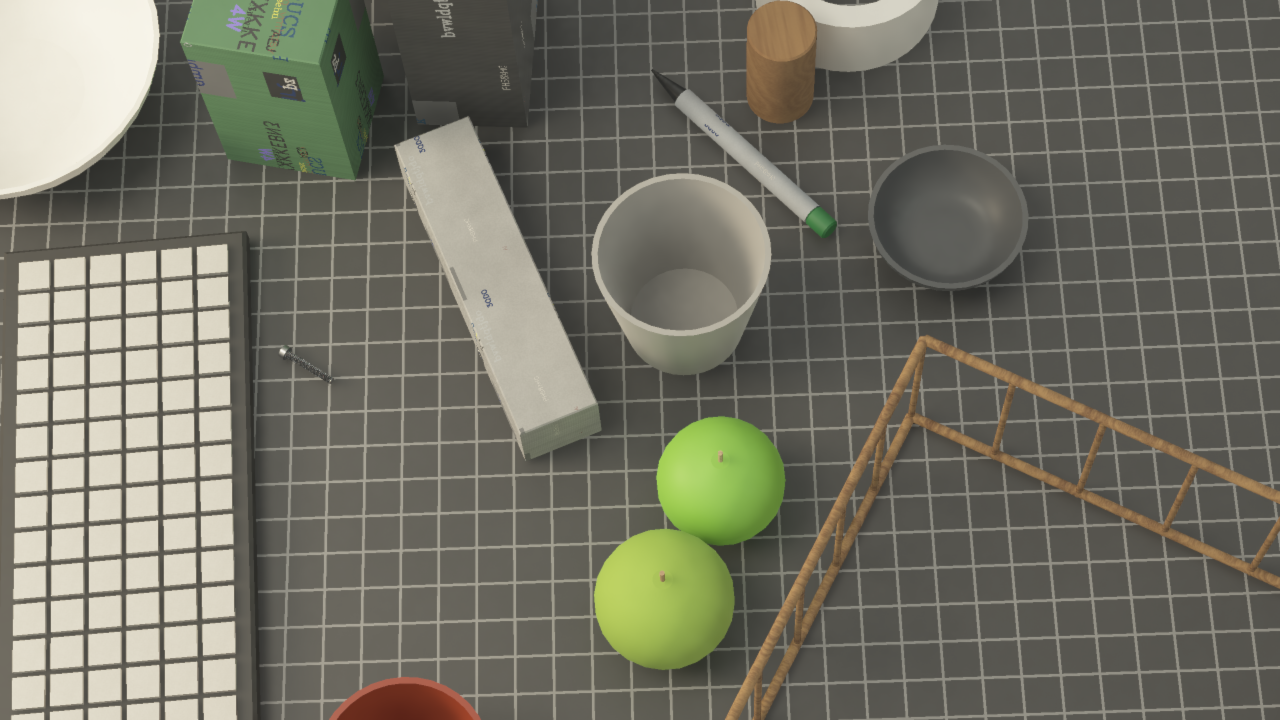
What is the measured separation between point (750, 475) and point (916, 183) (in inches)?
8.17

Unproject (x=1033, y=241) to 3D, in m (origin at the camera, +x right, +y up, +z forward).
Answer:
(0.209, 0.063, 1.332)

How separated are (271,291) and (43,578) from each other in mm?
195

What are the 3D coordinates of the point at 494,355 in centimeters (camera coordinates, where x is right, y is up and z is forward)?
(-7.4, 0.2, 127.6)

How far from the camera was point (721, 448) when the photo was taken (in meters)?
1.230

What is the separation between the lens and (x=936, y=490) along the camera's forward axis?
1280 millimetres

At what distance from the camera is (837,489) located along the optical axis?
1282 millimetres

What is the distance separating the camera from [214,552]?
1.263 metres

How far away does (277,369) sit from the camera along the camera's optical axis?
1.320 metres

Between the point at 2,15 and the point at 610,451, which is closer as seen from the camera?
the point at 610,451

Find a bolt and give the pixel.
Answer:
(303, 363)

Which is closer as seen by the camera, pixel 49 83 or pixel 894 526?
pixel 894 526

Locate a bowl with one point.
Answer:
(948, 217)

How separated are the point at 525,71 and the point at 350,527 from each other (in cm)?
26.4

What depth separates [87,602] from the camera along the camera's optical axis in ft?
4.130

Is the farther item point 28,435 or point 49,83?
point 49,83

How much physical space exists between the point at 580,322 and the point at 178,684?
0.280 metres

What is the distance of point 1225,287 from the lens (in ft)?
4.324

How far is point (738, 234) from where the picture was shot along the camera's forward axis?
1.279 meters
